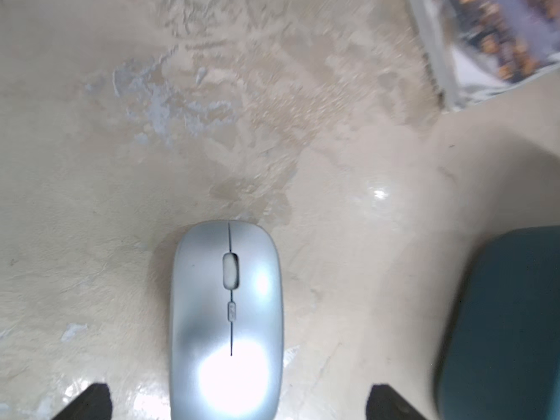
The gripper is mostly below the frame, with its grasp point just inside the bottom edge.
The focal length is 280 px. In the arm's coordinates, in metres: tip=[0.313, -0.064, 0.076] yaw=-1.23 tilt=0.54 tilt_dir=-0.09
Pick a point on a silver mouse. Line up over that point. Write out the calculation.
Silver mouse: at (226, 333)
Spot straight below the gripper: (224, 356)
Error right in the picture ≈ 0.001 m
Error up in the picture ≈ 0.009 m
Picture right, in the arm's axes = (cos(yaw), sin(yaw)) = (cos(-1.23), sin(-1.23)) = (0.334, -0.942)
Picture up, in the arm's axes = (-sin(yaw), cos(yaw)) = (0.942, 0.334)
Move = error right × picture right + error up × picture up = 0.001 × (0.334, -0.942) + 0.009 × (0.942, 0.334) = (0.009, 0.002) m
Goal = tip + move = (0.313, -0.064) + (0.009, 0.002) = (0.322, -0.062) m
Length of the move = √(0.009² + 0.002²) = 0.009 m
Already lined up (within 0.02 m)? 0.009 < 0.02, so yes
